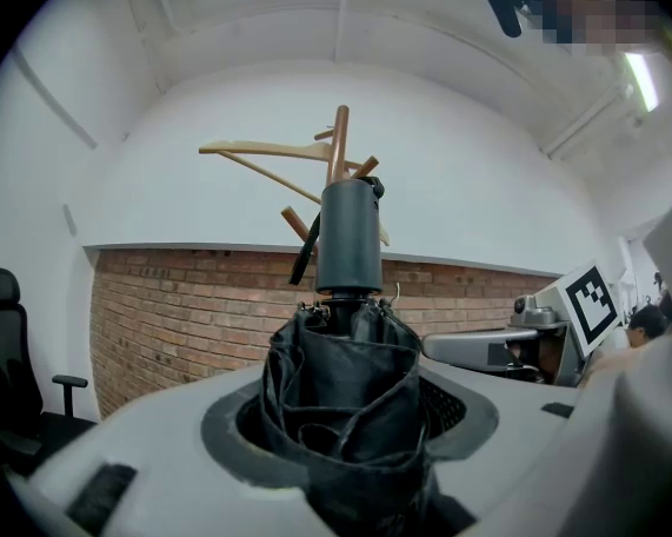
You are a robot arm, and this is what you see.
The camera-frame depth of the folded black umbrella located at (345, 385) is 7 cm.
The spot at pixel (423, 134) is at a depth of 73 cm.
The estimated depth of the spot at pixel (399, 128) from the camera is 73 cm.
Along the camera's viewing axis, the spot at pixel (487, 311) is 71 cm out.
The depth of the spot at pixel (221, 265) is 72 cm.
